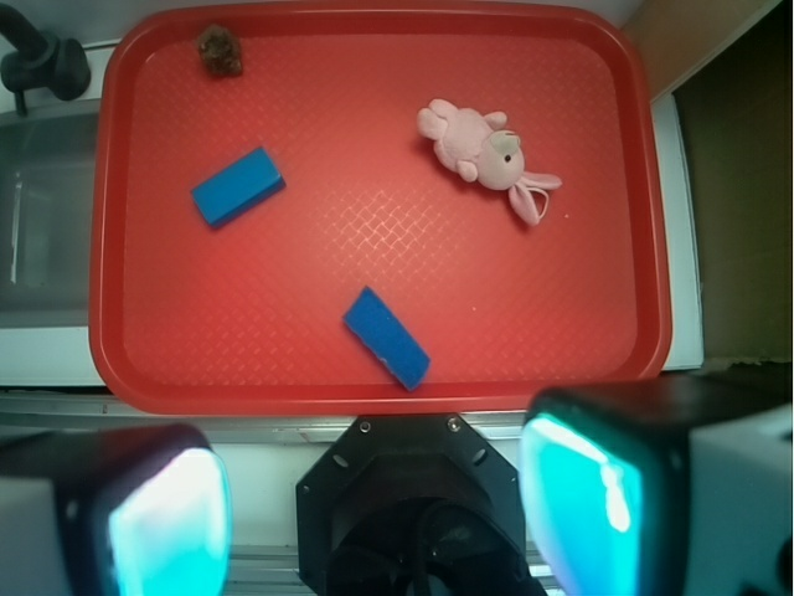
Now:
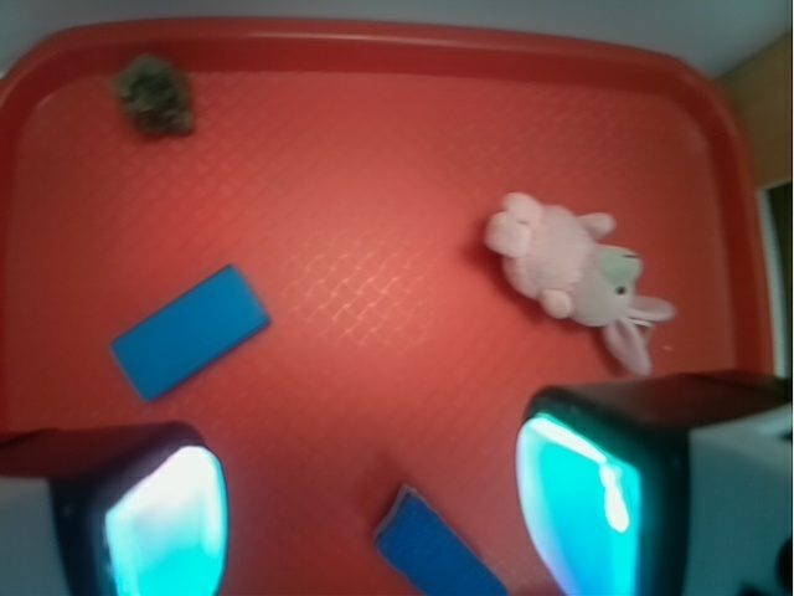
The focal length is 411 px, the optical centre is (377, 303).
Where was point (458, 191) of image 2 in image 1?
[410, 107]
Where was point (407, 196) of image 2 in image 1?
[376, 110]
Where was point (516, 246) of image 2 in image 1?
[436, 131]
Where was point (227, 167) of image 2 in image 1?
[262, 93]
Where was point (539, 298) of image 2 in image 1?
[457, 169]
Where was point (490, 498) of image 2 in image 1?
[426, 306]
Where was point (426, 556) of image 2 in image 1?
[376, 332]
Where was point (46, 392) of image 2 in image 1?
[149, 226]
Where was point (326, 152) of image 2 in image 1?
[324, 83]
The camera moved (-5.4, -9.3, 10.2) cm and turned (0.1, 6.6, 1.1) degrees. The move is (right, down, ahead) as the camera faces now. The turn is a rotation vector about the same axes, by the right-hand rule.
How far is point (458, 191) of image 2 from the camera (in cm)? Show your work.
Same point in image 1: (410, 107)
Lens distortion: small
Corrected for the turn = (410, 107) rotated by (-0.1, -6.6, -1.1) degrees = (359, 108)
Disparity in x = 359 - 458 = -99 px
Pixels from centre = 359 - 377 = -18 px
Depth = (focal length * move right - pixels from centre * move ahead) / disparity = (411 * (-5.4) - (-18) * 10.2) / (-99) = (-2219.4 - (-183.6)) / (-99) = -2035.8 / (-99) = 20.6 cm
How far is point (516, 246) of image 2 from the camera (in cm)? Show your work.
Same point in image 1: (436, 131)
Lens distortion: small
Corrected for the turn = (436, 131) rotated by (-0.1, -6.6, -1.1) degrees = (385, 133)
Disparity in x = 385 - 516 = -131 px
Pixels from centre = 385 - 377 = 8 px
Depth = (focal length * move right - pixels from centre * move ahead) / disparity = (411 * (-5.4) - 8 * 10.2) / (-131) = (-2219.4 - 81.6) / (-131) = -2301 / (-131) = 17.6 cm
